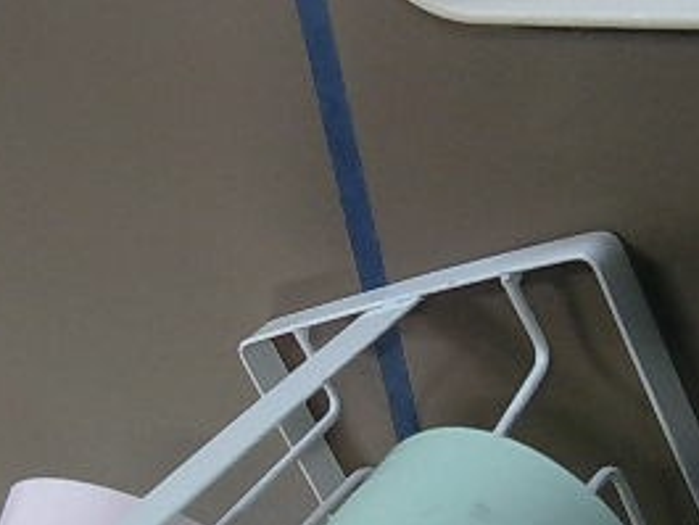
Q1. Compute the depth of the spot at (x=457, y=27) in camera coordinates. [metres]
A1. About 0.302 m.

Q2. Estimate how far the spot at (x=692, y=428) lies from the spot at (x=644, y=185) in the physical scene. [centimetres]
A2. About 6.4 cm.

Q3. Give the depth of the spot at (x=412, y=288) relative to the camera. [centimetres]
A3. About 33.2 cm.

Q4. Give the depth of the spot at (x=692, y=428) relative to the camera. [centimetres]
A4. About 30.6 cm.

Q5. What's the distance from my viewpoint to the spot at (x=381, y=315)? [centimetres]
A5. About 32.8 cm.

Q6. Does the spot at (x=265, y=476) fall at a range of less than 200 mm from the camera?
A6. No.

